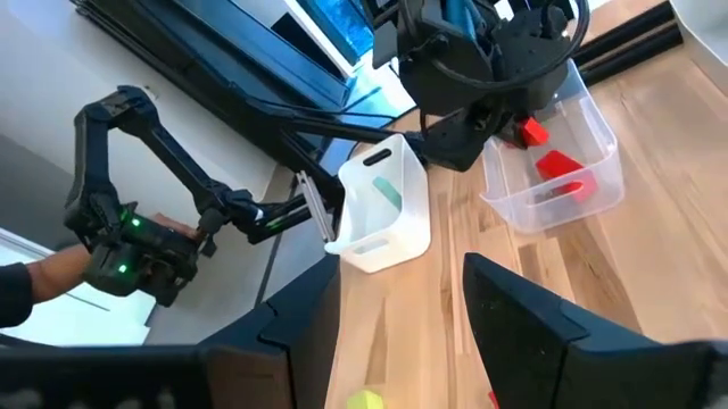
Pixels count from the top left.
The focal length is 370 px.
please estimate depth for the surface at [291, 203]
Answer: About 0.83 meters.
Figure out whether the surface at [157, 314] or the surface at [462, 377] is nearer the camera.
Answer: The surface at [462, 377].
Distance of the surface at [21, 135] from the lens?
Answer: About 2.72 meters.
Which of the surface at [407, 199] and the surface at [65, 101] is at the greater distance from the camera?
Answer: The surface at [65, 101].
